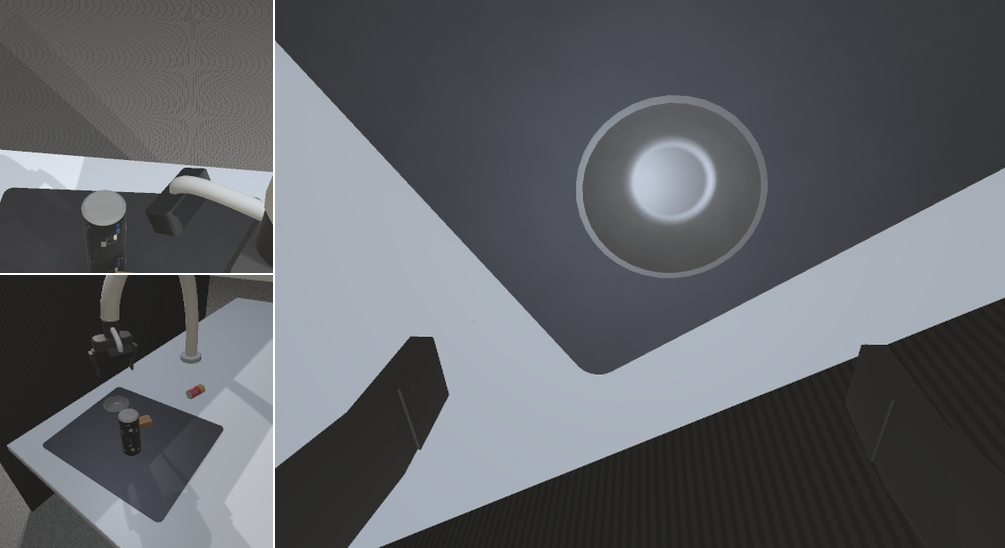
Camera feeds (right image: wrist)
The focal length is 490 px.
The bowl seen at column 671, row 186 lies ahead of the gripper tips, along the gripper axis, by 13.8cm.
